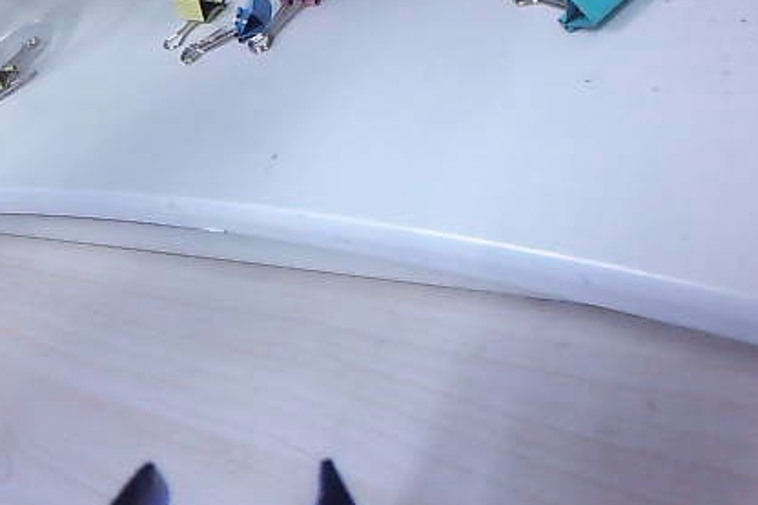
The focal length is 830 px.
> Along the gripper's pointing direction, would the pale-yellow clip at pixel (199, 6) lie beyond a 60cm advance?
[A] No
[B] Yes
A
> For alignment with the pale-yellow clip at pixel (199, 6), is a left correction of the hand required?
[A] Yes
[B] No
A
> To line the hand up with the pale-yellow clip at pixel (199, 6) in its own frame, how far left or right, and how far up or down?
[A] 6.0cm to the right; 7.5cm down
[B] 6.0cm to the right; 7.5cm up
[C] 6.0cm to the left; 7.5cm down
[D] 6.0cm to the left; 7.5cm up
C
